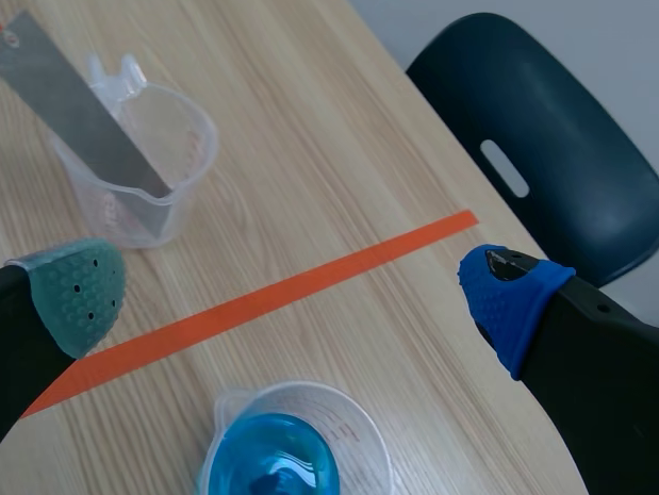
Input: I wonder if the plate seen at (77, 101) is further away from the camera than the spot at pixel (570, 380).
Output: yep
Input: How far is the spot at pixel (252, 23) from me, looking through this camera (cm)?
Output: approximately 50.1 cm
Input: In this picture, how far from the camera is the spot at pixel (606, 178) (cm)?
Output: approximately 54.7 cm
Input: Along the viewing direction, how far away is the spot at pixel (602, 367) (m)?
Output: approximately 0.071 m
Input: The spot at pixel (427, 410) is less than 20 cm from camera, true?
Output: nope
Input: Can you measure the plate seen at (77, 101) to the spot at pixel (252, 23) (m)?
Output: approximately 0.318 m
